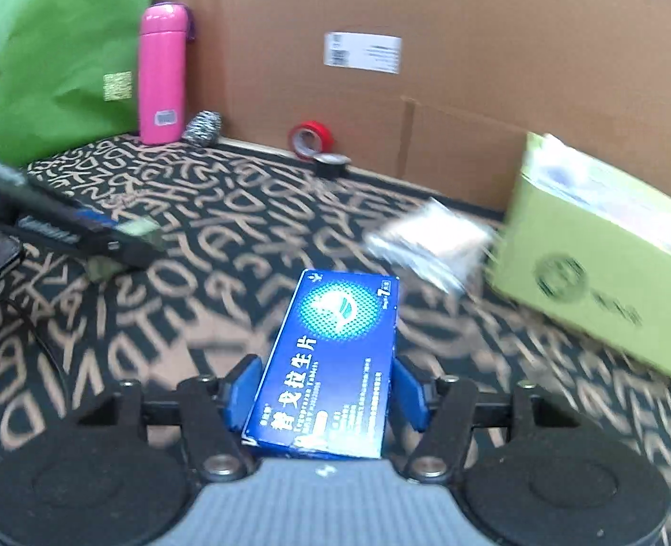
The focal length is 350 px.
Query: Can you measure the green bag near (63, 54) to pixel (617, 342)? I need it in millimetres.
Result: 694 mm
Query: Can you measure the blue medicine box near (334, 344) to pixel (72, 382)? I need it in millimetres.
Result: 142 mm
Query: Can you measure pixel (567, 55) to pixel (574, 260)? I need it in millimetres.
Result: 216 mm
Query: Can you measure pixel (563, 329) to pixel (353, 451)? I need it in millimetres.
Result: 198 mm
